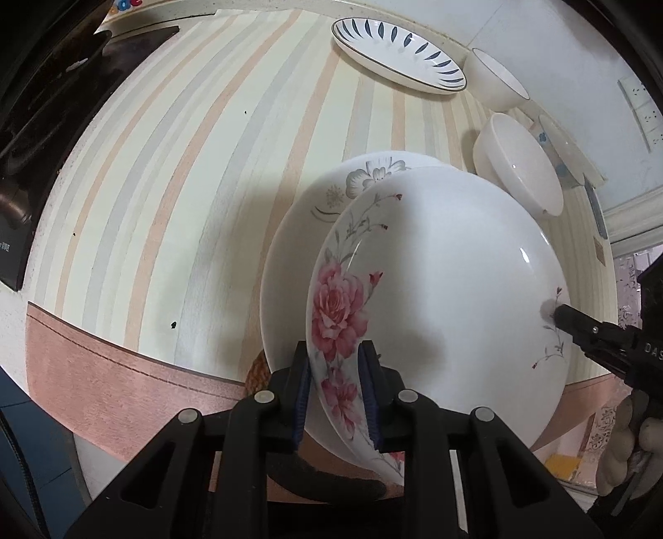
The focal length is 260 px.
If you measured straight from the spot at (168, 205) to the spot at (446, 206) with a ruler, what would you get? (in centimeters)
18.9 cm
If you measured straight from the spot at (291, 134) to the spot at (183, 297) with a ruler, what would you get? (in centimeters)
14.4 cm
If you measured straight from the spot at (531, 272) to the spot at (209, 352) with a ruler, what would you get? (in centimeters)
23.5 cm
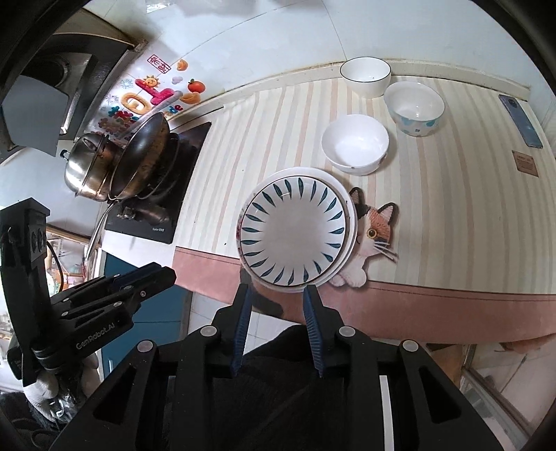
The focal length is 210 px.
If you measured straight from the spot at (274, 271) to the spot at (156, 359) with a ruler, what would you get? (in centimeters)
28.9 cm
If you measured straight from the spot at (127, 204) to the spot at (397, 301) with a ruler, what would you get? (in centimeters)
92.0 cm
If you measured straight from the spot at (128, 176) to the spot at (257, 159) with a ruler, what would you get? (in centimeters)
49.6 cm
